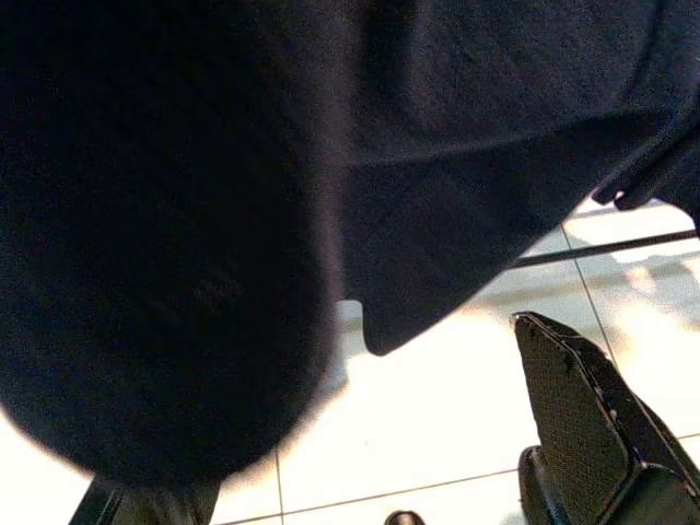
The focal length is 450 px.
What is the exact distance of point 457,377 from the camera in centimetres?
74.7

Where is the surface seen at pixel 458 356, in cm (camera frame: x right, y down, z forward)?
(17.9, 16.1, 76.0)

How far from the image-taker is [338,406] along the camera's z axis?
0.724 meters

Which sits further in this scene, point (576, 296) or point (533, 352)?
point (576, 296)

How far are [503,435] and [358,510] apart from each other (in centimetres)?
25.6

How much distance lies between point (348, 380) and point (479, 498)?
10.52 inches

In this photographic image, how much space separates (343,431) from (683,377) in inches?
23.20

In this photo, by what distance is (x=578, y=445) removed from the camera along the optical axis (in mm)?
78

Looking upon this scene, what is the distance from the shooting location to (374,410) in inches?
28.53

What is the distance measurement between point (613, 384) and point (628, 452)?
14mm

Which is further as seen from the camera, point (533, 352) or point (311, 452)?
point (311, 452)

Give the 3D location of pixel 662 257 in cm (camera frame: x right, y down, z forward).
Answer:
(58.1, -0.8, 83.7)

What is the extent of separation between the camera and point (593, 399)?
0.075m

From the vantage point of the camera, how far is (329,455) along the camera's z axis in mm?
697

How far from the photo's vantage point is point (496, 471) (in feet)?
2.276

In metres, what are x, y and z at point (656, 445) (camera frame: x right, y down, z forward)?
(0.045, 0.027, 0.066)

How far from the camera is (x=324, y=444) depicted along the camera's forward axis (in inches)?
27.62

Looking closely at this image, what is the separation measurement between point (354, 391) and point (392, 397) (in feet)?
0.203

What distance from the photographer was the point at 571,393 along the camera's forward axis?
8.2cm

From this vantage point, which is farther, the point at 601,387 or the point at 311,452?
the point at 311,452

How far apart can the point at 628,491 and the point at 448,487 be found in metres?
0.702
